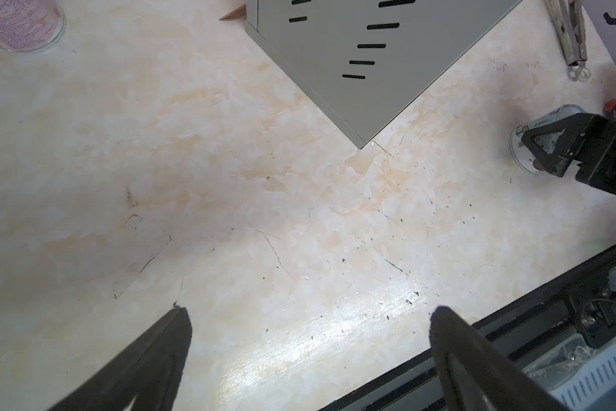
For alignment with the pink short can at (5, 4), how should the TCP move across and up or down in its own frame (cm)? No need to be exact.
Left by 28 cm, up by 12 cm.

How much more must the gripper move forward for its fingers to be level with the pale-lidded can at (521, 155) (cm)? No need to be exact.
~28 cm.

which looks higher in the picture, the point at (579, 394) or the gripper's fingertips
The gripper's fingertips.

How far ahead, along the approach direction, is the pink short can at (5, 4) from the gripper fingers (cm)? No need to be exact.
~22 cm.

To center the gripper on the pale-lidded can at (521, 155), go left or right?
Right.

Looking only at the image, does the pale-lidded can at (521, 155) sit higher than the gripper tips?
Yes.

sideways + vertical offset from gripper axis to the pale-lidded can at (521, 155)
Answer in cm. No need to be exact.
Right by 31 cm, down by 5 cm.

